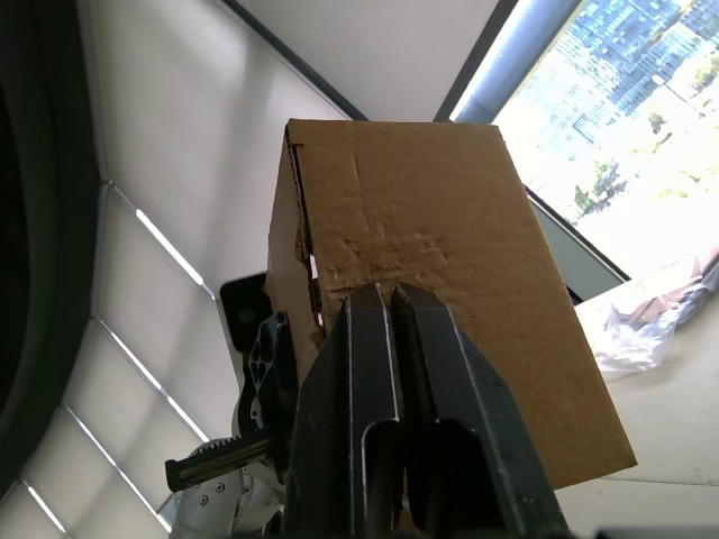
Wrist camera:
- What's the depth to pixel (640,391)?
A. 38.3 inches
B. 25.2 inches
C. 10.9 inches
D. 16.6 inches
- D
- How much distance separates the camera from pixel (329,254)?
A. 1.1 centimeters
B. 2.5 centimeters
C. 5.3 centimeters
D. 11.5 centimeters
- D
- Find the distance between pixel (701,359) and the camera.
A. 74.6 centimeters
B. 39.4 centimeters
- B
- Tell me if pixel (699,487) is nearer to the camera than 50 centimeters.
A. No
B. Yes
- B
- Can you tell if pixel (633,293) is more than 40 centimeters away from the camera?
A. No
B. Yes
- B
